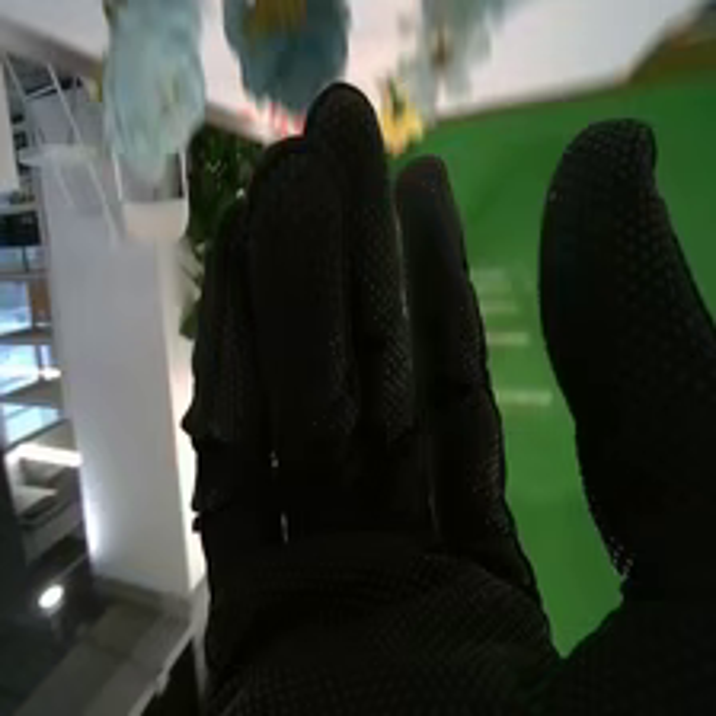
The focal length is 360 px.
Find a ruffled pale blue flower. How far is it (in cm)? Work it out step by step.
Location: (286, 68)
Opposite edges: (241, 57), (346, 57)
Span in pixels = 346 - 241 = 105 px
Real span ≈ 3.9 cm
Depth = focal length * real span / span in pixels = 360 * 3.9 / 105 = 13.4 cm
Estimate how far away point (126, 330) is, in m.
2.587
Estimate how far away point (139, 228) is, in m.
2.378
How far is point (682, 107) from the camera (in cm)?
94.3
